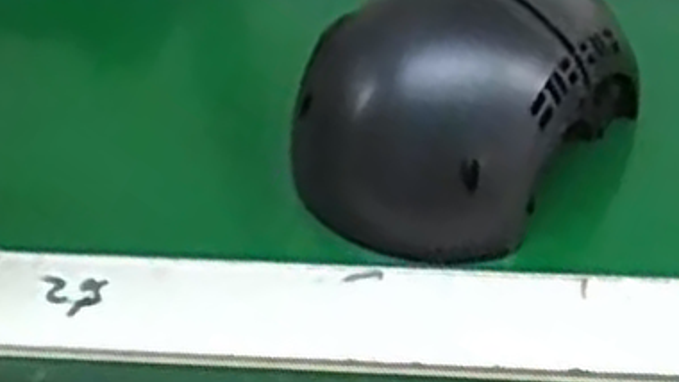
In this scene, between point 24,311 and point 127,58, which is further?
point 127,58

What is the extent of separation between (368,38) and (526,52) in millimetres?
54

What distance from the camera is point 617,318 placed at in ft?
1.237

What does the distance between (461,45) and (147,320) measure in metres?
0.133

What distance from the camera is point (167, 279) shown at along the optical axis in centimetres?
40.6

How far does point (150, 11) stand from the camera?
25.82 inches

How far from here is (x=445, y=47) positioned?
40.9cm

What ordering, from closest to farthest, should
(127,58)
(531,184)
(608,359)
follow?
(608,359) → (531,184) → (127,58)

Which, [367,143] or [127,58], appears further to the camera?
[127,58]

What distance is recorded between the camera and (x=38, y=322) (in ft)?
1.308

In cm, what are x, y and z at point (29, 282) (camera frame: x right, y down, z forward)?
(-9.9, 3.0, 41.3)

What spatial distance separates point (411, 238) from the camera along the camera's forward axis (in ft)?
1.357

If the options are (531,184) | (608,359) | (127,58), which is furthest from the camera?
(127,58)

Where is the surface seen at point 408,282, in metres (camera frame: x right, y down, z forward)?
(0.022, 0.029, 0.396)

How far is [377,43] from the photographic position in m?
0.417

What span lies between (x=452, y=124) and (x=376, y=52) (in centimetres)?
3.7

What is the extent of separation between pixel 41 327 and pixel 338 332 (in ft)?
0.304

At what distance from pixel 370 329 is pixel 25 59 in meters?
0.303

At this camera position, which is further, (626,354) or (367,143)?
(367,143)

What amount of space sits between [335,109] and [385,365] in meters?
0.093

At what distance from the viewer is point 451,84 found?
0.406m

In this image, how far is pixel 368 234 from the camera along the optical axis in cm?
42.1

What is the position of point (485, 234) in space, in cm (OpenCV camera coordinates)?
(4.7, 1.4, 40.7)
